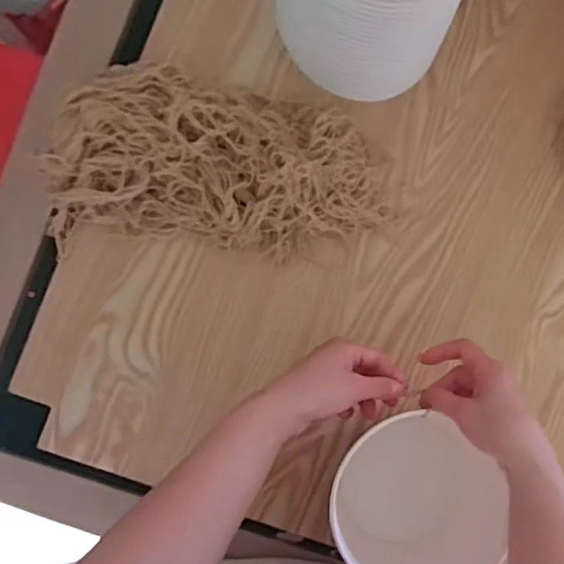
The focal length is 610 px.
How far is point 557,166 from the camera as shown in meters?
0.643

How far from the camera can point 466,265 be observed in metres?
0.631

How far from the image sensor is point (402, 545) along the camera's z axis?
58.7 cm

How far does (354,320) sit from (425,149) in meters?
0.193

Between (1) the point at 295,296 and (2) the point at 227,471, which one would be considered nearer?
(2) the point at 227,471

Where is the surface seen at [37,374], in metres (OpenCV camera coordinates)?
(-0.229, 0.094, 0.634)

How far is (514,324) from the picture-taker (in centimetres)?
62.1

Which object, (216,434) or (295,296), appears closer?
(216,434)

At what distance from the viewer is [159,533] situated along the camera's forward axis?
16.34 inches

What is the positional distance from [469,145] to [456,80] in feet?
0.218

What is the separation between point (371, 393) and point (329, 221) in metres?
0.199

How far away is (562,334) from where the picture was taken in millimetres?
624

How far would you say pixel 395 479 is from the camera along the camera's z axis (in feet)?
1.962

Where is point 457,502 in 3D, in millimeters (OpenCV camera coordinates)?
(179, 227, 585)

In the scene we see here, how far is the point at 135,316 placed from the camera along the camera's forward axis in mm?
634

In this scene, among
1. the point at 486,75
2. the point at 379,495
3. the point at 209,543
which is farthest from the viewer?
the point at 486,75

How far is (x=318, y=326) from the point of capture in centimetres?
62.9

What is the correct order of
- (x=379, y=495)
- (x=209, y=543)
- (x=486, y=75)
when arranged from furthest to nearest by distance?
(x=486, y=75), (x=379, y=495), (x=209, y=543)

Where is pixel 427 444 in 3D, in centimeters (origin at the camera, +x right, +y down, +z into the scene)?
(14.8, 16.6, 59.8)

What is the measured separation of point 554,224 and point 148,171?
0.409m

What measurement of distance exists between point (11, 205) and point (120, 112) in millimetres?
148

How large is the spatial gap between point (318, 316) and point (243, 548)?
0.252 meters

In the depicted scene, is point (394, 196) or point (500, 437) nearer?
point (500, 437)
